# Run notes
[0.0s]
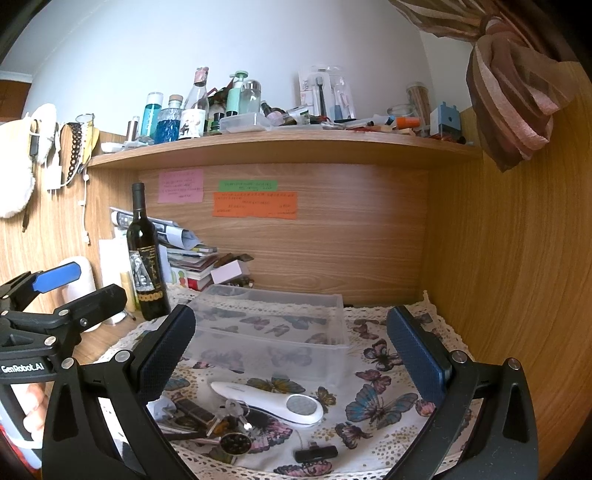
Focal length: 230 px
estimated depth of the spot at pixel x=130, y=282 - 42.5 cm.
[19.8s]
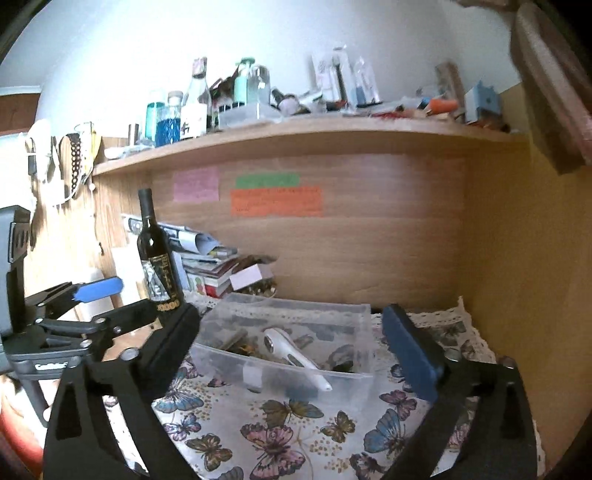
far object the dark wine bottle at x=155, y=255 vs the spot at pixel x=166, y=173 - The spot at pixel x=166, y=173.
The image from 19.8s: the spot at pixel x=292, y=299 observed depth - 53.1 cm.
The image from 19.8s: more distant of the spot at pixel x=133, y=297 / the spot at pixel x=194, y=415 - The spot at pixel x=133, y=297.
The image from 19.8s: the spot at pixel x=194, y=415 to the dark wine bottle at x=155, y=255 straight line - 28.3 cm.
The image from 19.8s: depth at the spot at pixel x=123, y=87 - 49.0 cm.
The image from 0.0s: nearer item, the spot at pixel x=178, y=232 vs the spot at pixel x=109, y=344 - The spot at pixel x=109, y=344.
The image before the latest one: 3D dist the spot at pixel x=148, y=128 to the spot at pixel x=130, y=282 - 35.8 cm.
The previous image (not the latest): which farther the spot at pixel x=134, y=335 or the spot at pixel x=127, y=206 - The spot at pixel x=127, y=206.
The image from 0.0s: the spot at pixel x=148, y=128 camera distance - 40.5 cm.
